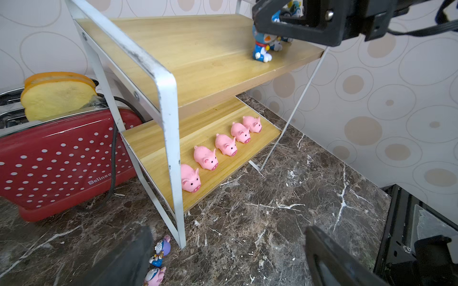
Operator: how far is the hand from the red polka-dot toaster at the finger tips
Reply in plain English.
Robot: 34.6 cm.
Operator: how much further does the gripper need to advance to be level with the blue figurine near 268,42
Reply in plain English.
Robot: 14.2 cm in the pointing direction.
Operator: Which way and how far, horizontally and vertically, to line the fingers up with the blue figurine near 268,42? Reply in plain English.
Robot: Move 4.5 cm to the right and 10.1 cm up to align with the blue figurine near 268,42.
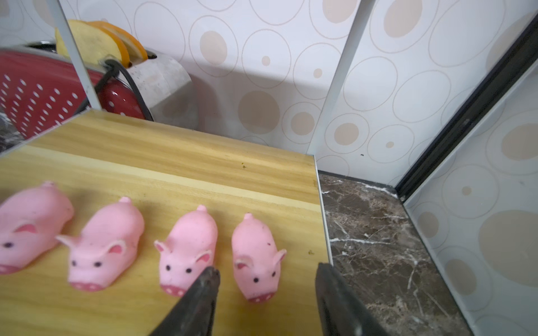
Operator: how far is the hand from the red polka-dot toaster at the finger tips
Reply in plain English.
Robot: 35.9 cm.
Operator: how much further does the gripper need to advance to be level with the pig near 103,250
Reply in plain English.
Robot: 0.9 cm in the pointing direction.
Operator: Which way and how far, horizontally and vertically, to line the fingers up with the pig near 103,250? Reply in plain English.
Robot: Move 9.0 cm to the left and 0.4 cm up to align with the pig near 103,250.
